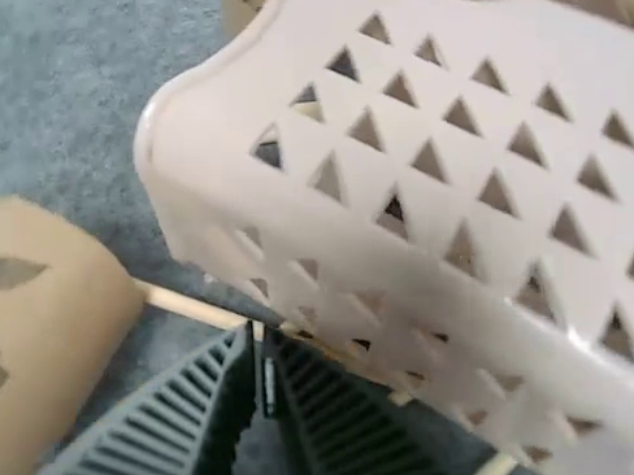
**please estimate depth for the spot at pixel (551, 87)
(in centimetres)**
13.8 centimetres

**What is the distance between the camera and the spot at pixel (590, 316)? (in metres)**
0.108 metres

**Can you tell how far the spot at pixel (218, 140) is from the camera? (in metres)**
0.129 metres

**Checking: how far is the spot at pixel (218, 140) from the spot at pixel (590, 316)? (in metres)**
0.082 metres

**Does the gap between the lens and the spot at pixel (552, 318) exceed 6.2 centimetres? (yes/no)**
yes

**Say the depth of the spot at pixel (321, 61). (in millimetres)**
139 millimetres

